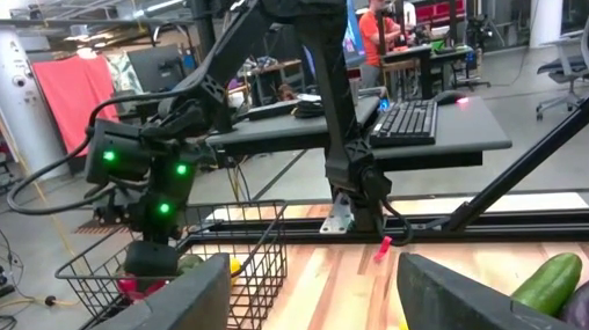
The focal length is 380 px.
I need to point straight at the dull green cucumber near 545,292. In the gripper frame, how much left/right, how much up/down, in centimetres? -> Move 28.3 cm right and 18.0 cm down.
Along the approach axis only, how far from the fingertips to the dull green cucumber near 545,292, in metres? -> 0.260 m ahead.
